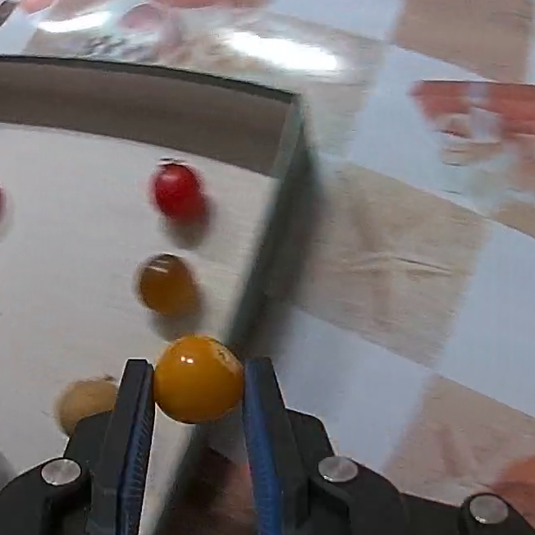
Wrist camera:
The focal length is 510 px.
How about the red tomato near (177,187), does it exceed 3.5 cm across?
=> No
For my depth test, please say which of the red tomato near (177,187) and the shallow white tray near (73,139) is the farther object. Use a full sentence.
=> Between the red tomato near (177,187) and the shallow white tray near (73,139), the greater distance from the camera belongs to the shallow white tray.
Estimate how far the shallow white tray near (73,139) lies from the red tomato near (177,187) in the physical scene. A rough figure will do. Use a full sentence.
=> From the red tomato near (177,187) to the shallow white tray near (73,139) it is 8 cm.
